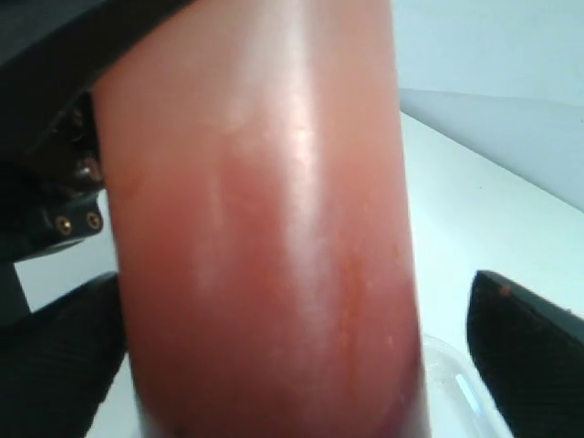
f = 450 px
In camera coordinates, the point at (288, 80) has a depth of 8 cm.
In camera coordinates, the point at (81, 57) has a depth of 7 cm.
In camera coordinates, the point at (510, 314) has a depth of 9 cm.
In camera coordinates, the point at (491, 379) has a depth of 9 cm.
